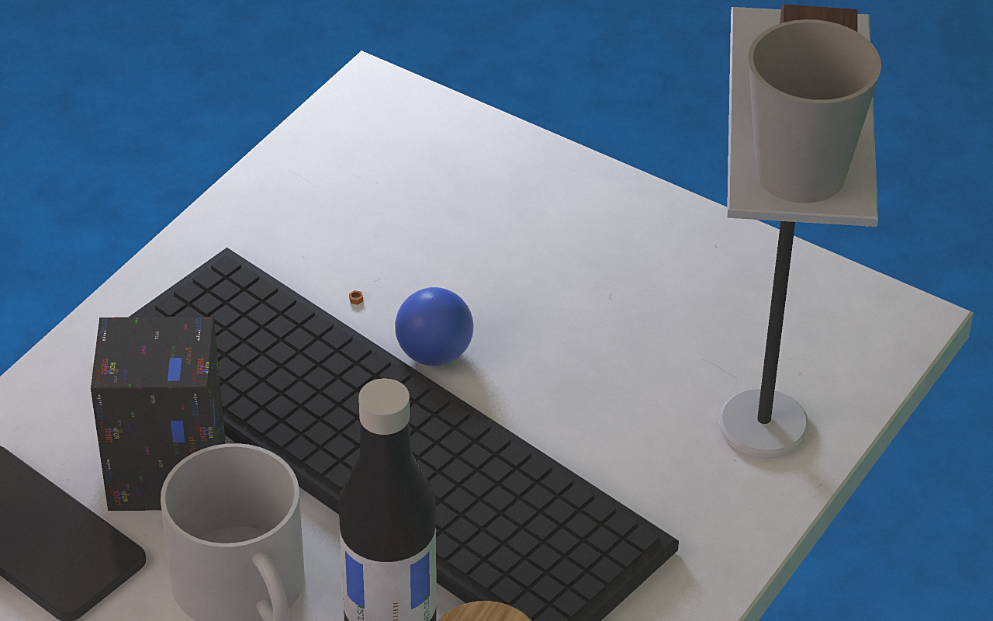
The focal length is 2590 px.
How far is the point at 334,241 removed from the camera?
1.972m

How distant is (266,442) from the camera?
1804 mm

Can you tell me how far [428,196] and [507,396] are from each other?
22.2cm

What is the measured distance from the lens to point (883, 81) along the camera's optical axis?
3209 mm

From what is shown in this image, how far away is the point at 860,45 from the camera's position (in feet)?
5.063

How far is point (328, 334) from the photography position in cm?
187.6

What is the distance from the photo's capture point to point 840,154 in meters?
1.541

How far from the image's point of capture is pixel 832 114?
1507 millimetres

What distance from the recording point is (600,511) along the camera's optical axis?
1758 mm

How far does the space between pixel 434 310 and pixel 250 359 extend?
137 millimetres

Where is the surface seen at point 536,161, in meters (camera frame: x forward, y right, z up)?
(2.041, 0.031, 0.118)

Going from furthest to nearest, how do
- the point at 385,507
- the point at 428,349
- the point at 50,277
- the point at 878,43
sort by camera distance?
1. the point at 878,43
2. the point at 50,277
3. the point at 428,349
4. the point at 385,507

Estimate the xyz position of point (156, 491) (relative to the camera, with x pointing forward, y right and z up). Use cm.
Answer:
(176.2, -23.1, -12.3)

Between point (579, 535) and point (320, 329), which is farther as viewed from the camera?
point (320, 329)

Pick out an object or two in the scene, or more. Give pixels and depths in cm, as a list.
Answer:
- keyboard (469, 459): 179.0 cm
- mug (233, 512): 175.1 cm

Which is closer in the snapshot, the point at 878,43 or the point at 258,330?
the point at 258,330

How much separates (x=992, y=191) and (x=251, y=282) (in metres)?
1.388

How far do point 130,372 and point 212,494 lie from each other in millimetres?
101
